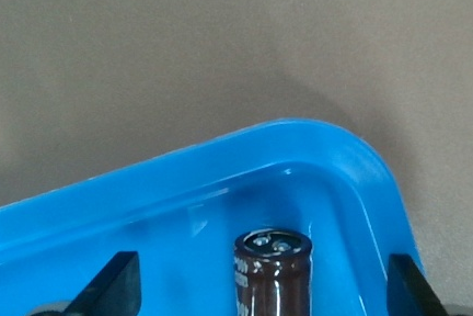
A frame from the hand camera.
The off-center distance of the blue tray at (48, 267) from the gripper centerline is four inches left.
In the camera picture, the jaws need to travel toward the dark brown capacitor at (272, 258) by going up.
